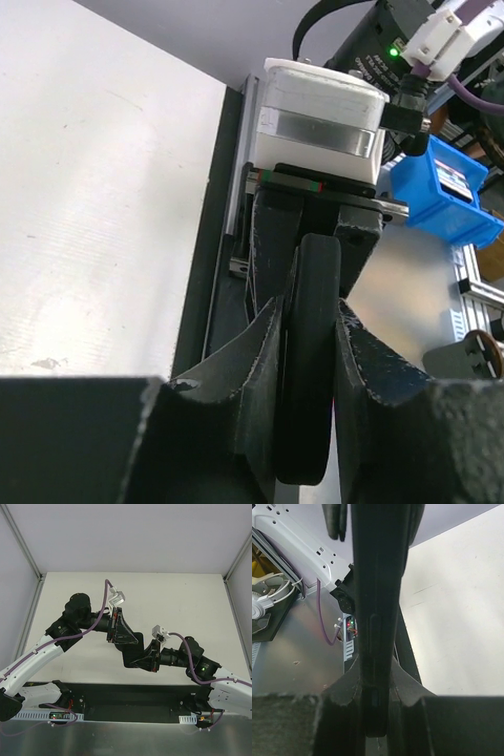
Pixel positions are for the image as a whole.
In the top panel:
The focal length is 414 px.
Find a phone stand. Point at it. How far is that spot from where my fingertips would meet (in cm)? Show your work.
Where the fingertips would meet: pixel (307, 306), depth ≈ 14.9 cm
Phone stand: pixel (312, 273), depth ≈ 12.9 cm
Ahead = object depth - fingertip depth = 12.9 - 14.9 = -2.0 cm
Right of the fingertips ≈ 0.2 cm
Down from the fingertips ≈ -1.2 cm
Distance = √(ahead² + right² + down²) = √((-2.0)² + 0.2² + (-1.2)²) = 2.3 cm
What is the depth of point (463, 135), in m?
2.067
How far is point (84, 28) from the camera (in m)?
0.564
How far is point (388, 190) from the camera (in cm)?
84.7
